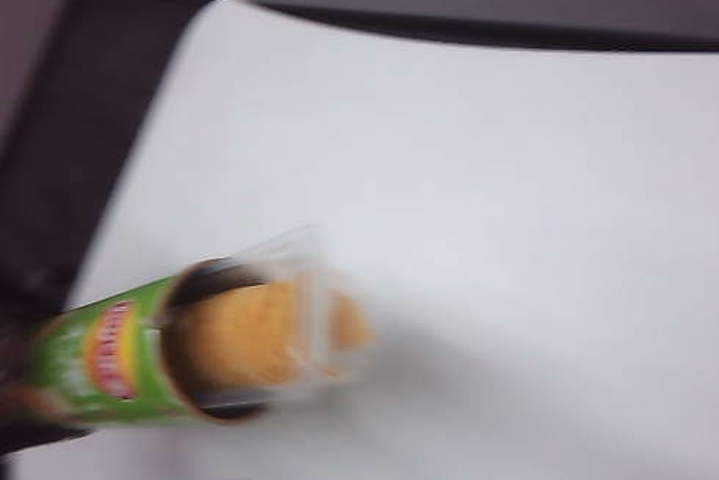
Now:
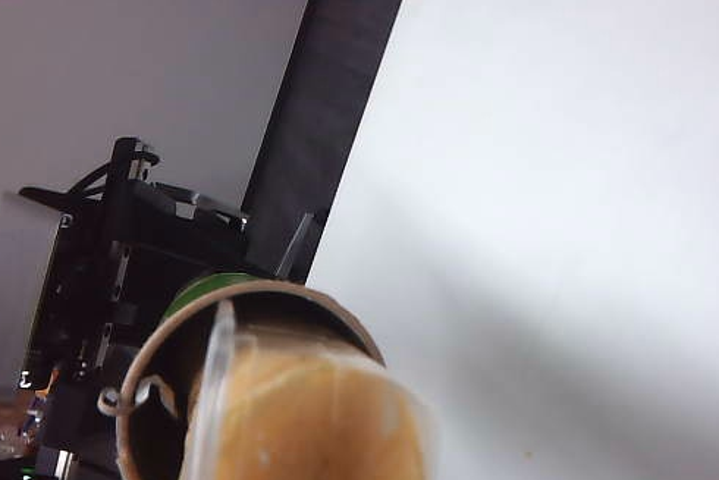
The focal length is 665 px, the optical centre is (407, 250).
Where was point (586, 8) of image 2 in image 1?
[346, 120]
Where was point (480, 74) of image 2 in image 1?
[250, 162]
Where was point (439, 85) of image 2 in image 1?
[209, 167]
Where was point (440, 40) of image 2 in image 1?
[211, 124]
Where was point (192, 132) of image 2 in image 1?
out of view
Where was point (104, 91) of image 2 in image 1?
out of view
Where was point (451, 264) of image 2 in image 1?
hidden
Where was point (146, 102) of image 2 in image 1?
out of view
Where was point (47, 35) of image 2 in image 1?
out of view
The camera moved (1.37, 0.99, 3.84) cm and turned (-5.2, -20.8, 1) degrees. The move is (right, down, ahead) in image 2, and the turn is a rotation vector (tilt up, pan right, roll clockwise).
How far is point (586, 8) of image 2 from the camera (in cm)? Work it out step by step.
Match in image 1: (346, 120)
Lens distortion: small
Without the rotation = (346, 120) rotated by (5.2, 20.8, -1) degrees = (591, 49)
Disparity in y = 49 - 8 = 41 px
Pixels from centre = 49 - 250 = -201 px
Depth = (focal length · move down - pixels from centre · move ahead) / disparity = (665 · 0.99 - (-201) · 3.84) / 41 = (658.35 - (-771.84)) / 41 = 1430.19 / 41 = 34.9 cm
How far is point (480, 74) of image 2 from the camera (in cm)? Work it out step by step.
Match in image 1: (250, 162)
Lens distortion: small
Without the rotation = (250, 162) rotated by (5.2, 20.8, -1) degrees = (492, 102)
Disparity in y = 102 - 74 = 28 px
Pixels from centre = 102 - 250 = -148 px
Depth = (focal length · move down - pixels from centre · move ahead) / disparity = (665 · 0.99 - (-148) · 3.84) / 28 = (658.35 - (-568.32)) / 28 = 1226.67 / 28 = 43.8 cm
